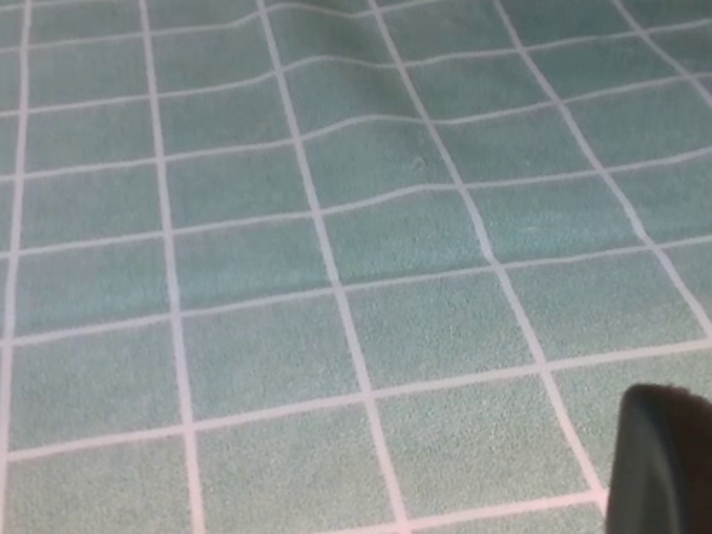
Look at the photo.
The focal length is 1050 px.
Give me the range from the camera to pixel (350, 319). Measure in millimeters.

286 millimeters

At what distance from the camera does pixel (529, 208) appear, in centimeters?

31.8 centimeters

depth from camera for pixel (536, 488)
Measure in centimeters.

24.9 centimeters

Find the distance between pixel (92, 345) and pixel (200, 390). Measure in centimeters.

3.5 centimeters

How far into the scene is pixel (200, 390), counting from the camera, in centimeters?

26.8 centimeters

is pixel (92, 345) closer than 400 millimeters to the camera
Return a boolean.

true

